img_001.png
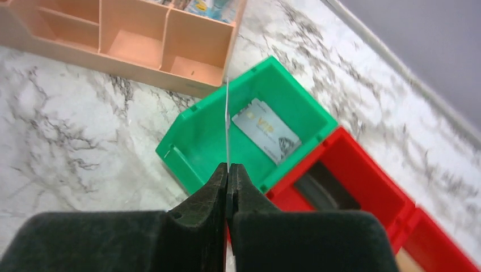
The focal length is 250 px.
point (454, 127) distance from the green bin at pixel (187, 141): 0.45 metres
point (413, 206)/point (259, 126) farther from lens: Point (259, 126)
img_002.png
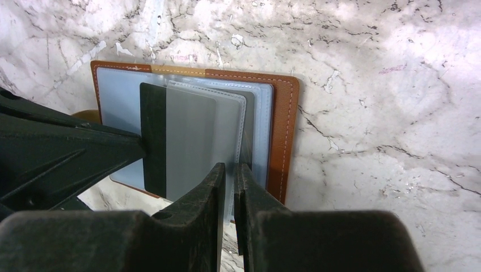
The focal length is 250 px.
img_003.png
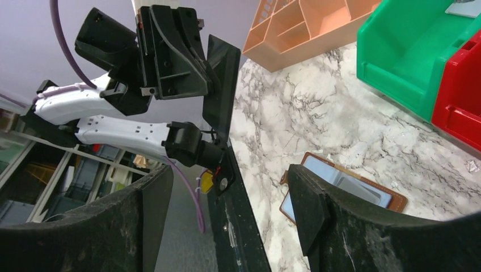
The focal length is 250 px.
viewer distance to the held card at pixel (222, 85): 0.21 metres
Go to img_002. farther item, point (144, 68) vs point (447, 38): Point (144, 68)
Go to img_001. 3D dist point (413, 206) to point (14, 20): 0.50 metres
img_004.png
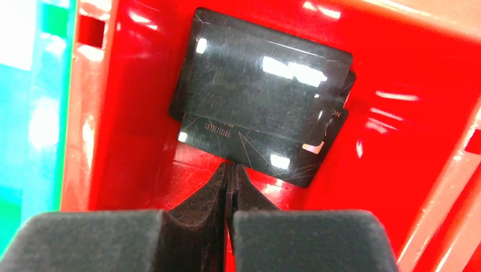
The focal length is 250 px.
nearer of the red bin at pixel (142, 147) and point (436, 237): Point (436, 237)
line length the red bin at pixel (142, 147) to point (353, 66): 0.11 metres
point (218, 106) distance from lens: 0.13 metres
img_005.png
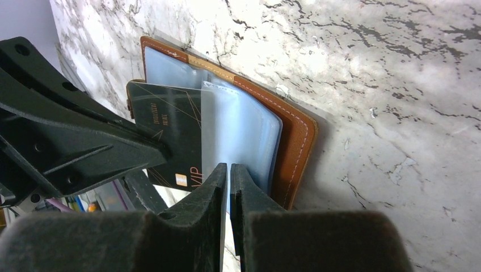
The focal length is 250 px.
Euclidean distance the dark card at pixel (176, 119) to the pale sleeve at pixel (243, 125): 0.05 metres
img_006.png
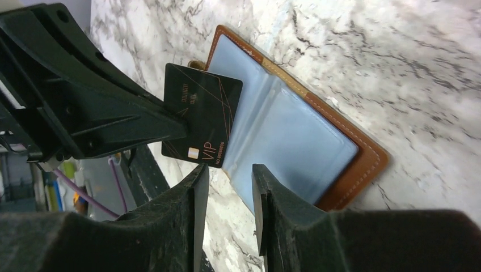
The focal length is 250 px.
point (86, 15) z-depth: 0.56 metres
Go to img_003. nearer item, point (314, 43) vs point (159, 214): Point (159, 214)
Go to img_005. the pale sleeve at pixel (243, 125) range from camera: 0.13 metres
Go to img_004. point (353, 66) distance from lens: 0.13 metres
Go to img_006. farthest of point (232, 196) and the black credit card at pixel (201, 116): Point (232, 196)
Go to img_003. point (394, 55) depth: 0.31 metres
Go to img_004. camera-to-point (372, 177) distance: 0.10 metres
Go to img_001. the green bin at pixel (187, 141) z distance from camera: 0.31 metres
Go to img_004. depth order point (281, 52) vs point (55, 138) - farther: Point (55, 138)
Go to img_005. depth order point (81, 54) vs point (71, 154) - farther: Point (81, 54)
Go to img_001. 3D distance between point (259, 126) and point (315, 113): 0.09 metres
